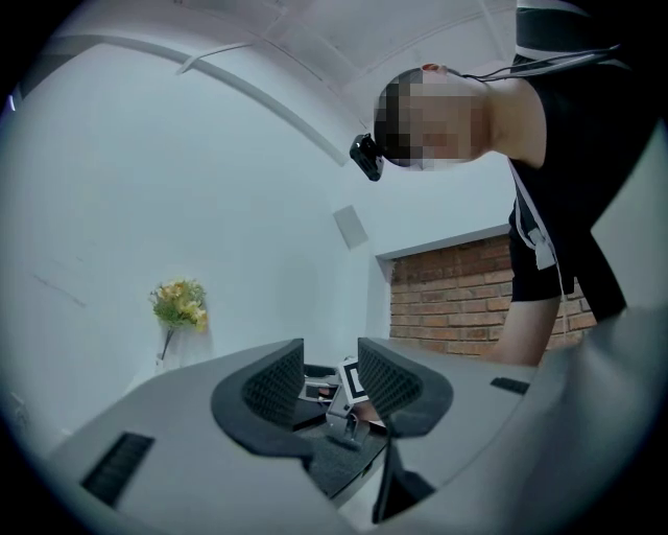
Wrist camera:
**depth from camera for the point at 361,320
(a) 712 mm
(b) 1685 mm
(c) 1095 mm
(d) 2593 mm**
a

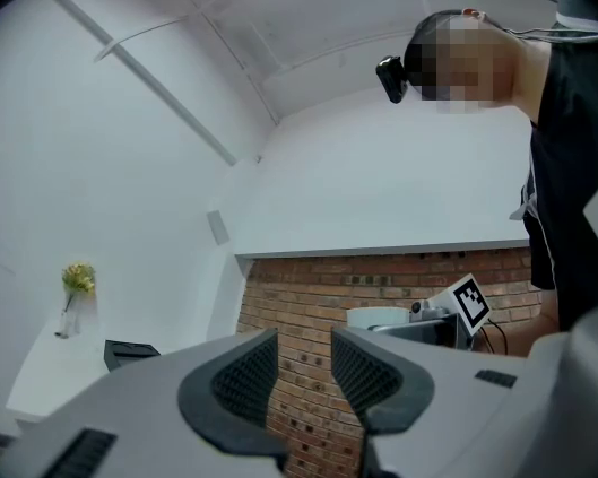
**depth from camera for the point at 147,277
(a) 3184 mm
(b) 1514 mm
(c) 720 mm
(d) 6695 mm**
c

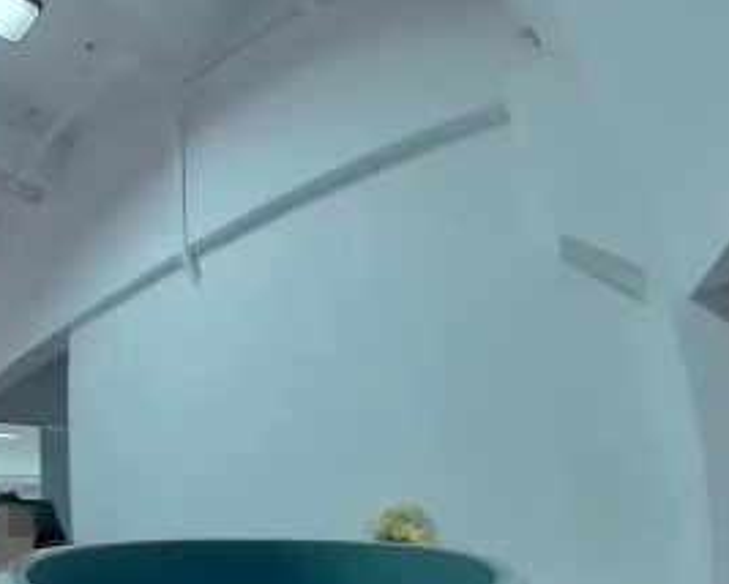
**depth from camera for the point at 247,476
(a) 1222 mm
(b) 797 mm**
a

